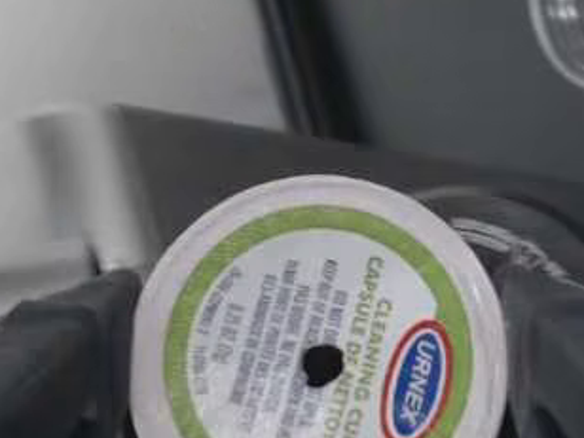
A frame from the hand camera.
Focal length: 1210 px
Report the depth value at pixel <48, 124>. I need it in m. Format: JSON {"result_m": 0.32}
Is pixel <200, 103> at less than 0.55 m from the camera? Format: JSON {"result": false}
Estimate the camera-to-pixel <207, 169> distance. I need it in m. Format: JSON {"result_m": 0.32}
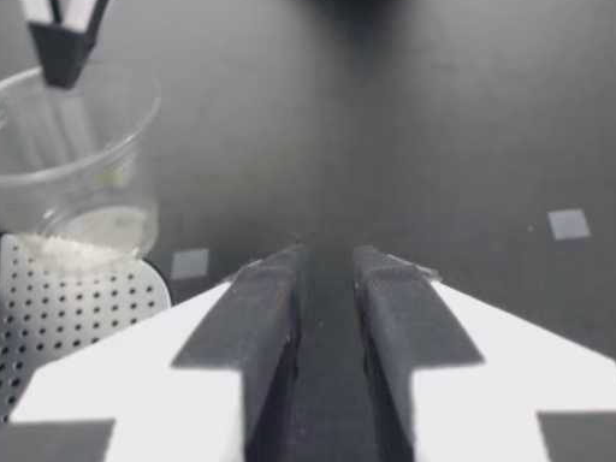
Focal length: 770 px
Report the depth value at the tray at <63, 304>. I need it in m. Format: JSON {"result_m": 0.39}
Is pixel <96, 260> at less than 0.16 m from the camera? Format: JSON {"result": false}
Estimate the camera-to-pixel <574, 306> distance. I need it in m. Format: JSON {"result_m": 0.39}
